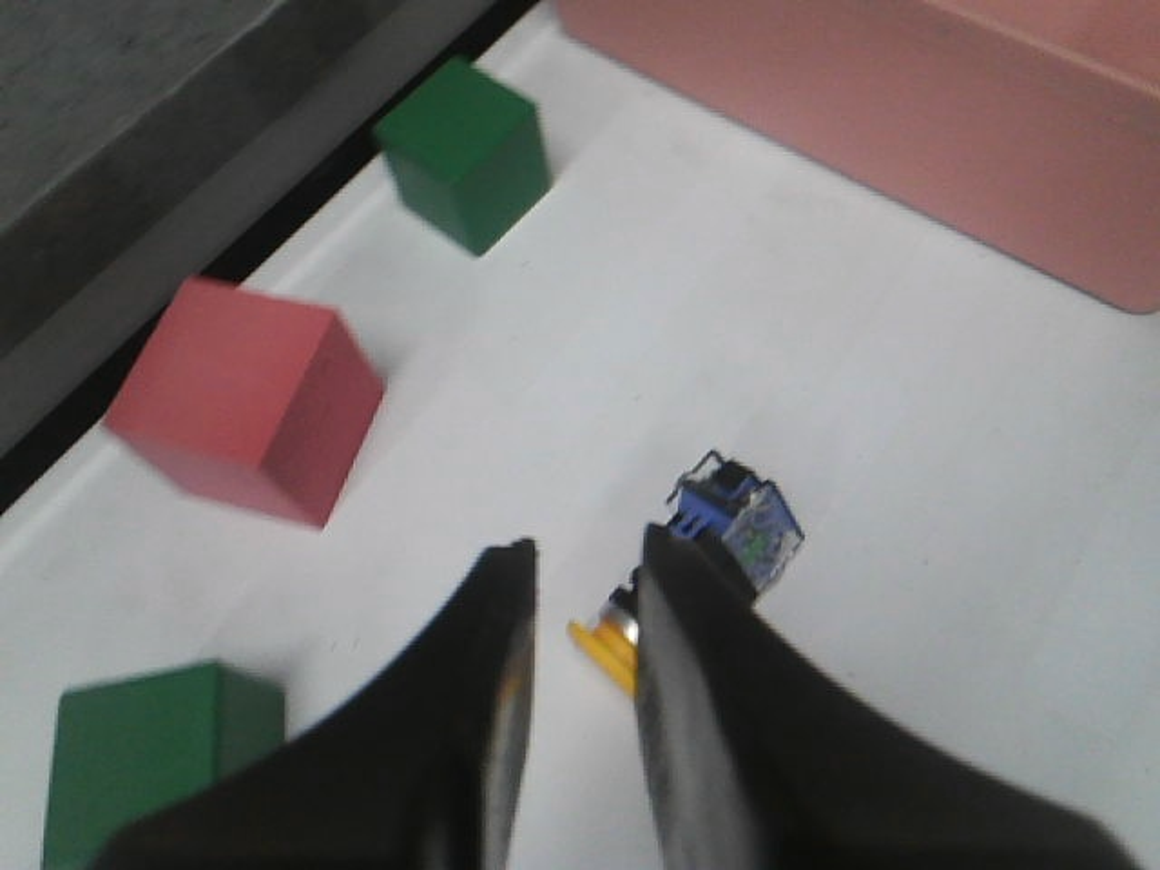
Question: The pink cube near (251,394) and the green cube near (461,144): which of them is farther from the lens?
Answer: the green cube

